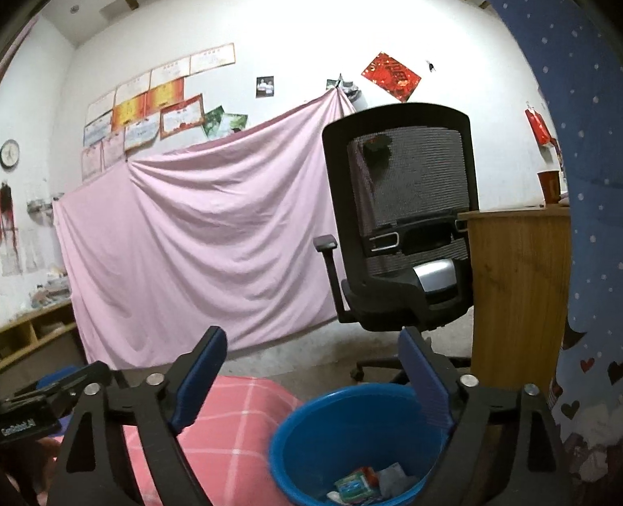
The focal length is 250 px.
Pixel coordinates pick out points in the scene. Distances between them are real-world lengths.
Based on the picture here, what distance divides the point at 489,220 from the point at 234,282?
1050 millimetres

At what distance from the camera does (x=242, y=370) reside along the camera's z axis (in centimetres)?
119.1

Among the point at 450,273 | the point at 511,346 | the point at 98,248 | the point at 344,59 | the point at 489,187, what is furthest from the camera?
the point at 489,187

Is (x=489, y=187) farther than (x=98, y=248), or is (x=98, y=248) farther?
(x=489, y=187)

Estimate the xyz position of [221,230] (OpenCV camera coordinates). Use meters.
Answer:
(-0.425, -0.106, 1.112)

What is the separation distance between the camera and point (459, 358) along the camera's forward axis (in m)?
0.750

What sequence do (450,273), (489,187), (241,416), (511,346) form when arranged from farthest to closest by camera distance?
(489,187) > (450,273) > (511,346) > (241,416)

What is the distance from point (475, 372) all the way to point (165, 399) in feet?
2.478

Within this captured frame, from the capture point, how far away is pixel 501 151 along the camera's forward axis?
1.317 m

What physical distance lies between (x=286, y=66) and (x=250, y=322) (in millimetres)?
1401

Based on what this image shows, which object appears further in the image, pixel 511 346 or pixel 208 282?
pixel 208 282

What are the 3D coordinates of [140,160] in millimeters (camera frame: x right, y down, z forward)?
(-914, -509, 1027)

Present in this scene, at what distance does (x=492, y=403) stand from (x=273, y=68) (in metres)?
1.526

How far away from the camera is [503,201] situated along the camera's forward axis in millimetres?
1356

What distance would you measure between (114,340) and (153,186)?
2.871 ft

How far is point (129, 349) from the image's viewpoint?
1.023m

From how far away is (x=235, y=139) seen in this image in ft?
3.550

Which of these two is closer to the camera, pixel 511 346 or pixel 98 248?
pixel 511 346

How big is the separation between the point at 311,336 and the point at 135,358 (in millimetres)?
1018

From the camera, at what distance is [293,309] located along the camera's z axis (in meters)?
1.176

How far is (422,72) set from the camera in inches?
46.80

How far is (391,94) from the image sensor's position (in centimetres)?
117.8

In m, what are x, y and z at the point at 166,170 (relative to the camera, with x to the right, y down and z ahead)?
(-0.731, -0.424, 1.049)
